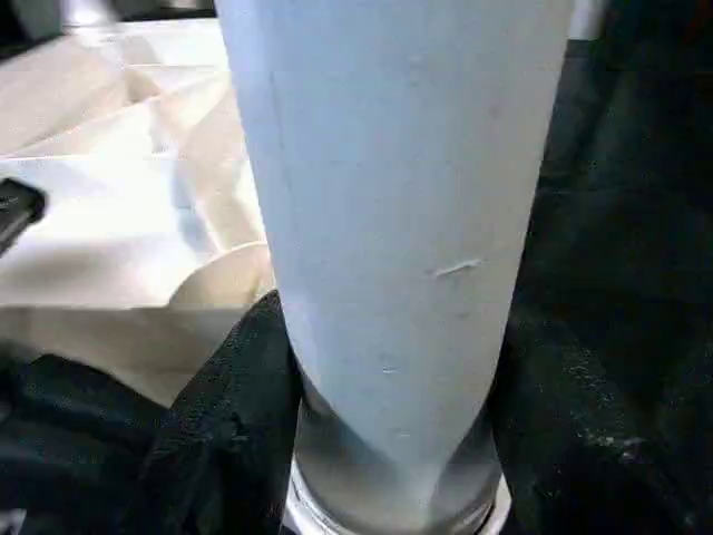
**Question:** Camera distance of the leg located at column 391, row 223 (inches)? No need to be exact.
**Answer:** about 2 in

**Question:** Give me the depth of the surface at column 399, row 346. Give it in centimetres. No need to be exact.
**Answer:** about 7 cm

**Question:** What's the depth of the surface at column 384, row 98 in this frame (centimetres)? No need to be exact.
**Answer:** about 5 cm

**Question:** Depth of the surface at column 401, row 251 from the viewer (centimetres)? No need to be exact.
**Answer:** about 6 cm

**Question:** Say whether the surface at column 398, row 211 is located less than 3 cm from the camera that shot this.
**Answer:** no

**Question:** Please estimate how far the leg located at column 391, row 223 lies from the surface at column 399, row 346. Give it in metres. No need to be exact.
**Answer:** about 0.02 m

